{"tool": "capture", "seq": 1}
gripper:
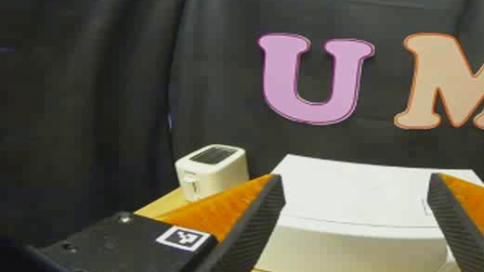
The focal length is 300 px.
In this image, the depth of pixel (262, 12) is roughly 63 cm.
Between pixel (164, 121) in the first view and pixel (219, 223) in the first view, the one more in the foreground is pixel (219, 223) in the first view.
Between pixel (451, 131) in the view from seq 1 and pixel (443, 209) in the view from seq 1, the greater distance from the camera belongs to pixel (451, 131) in the view from seq 1.
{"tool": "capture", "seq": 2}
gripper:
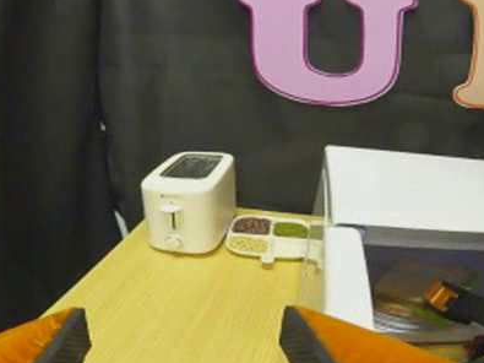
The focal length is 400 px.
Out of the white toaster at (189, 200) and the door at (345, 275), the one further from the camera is the white toaster.
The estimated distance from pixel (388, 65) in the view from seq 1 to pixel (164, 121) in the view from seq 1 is 66 cm.
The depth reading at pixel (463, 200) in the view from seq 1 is 9 cm.
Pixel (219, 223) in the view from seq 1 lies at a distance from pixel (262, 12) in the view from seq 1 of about 64 cm.
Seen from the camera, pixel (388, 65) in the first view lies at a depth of 54 cm.
